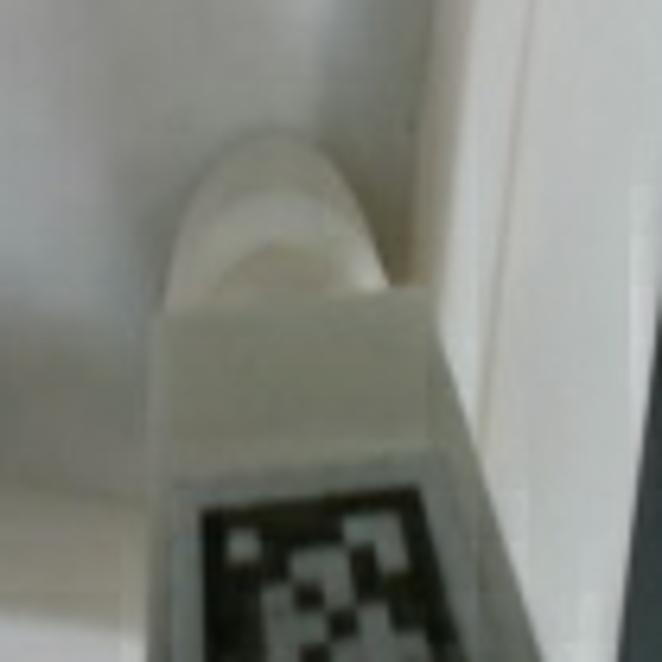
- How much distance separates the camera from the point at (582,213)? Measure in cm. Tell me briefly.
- 12.9 centimeters or so.
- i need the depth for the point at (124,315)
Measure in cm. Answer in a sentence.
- That's 15.1 centimeters.
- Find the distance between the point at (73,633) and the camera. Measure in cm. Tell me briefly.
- Maybe 13.1 centimeters.
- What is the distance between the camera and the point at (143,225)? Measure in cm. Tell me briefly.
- Somewhere near 14.9 centimeters.
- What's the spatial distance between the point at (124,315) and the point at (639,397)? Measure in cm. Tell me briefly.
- About 7.4 centimeters, straight-line.
